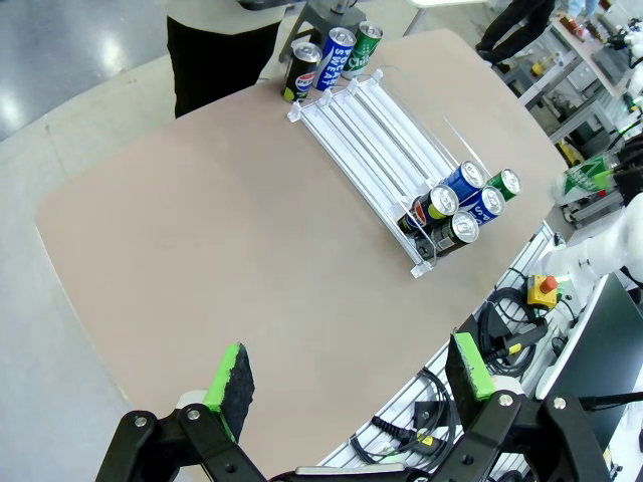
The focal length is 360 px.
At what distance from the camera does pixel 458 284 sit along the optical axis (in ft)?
2.116

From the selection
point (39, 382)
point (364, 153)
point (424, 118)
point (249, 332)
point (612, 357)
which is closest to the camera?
point (249, 332)

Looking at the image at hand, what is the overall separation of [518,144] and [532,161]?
6.0cm

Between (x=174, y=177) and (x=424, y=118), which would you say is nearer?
(x=174, y=177)

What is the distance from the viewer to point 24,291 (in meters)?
1.099

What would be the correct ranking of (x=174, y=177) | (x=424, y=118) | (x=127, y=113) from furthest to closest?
(x=127, y=113) > (x=424, y=118) > (x=174, y=177)

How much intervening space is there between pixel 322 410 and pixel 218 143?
1.527ft

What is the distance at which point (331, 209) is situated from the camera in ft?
2.014

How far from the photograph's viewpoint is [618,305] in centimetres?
86.5

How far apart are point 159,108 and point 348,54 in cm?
128.5

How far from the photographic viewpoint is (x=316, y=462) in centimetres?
47.8

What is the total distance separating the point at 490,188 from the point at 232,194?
42.2 cm

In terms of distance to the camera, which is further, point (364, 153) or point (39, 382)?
point (39, 382)

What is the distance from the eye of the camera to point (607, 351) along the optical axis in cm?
80.8

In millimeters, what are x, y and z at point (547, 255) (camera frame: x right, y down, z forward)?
(668, 30, 931)

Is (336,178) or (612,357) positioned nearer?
(336,178)

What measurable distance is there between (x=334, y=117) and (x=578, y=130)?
258.4cm

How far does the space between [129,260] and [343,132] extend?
44.1 cm

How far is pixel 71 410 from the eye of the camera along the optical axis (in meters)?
1.027

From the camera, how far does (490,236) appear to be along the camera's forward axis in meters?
0.707

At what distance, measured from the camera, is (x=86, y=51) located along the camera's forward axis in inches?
59.99

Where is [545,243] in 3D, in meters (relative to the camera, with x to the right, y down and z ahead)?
(0.682, -0.006, 0.962)

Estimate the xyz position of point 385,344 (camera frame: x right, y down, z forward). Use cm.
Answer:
(10.4, 16.1, 56.8)
